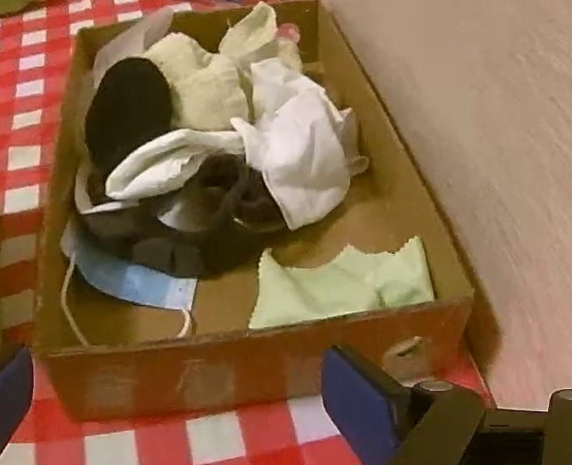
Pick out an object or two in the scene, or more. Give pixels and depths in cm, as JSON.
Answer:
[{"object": "shallow cardboard box", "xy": [248, 370], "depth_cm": 30.9}, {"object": "pale green cloth", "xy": [350, 285], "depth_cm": 36.5}, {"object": "blue face mask", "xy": [136, 285], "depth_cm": 38.5}, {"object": "white cloth", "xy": [300, 158], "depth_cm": 40.3}]

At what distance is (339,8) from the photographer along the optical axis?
0.52 meters

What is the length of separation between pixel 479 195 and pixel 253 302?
146mm

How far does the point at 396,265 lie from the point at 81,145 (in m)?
0.23

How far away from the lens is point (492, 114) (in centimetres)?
30.6

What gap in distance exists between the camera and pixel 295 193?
408 millimetres

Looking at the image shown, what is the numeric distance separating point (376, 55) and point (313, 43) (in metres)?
0.12

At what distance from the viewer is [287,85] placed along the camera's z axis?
0.43m

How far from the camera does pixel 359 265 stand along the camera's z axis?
15.46 inches

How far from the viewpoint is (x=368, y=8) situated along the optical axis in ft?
1.48

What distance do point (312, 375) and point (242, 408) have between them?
0.04 m

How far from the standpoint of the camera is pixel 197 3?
673mm

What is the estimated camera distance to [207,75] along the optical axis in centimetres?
42.1

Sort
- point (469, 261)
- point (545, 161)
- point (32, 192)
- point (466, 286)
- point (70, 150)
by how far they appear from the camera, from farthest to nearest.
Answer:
point (32, 192) → point (70, 150) → point (469, 261) → point (466, 286) → point (545, 161)

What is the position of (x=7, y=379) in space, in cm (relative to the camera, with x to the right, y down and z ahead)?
(-5.0, 2.8, 10.7)

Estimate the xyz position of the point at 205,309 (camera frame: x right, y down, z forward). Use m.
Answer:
(-0.047, 0.046, 0.378)

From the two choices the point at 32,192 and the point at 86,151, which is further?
the point at 32,192

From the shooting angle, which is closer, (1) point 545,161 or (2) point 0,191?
(1) point 545,161
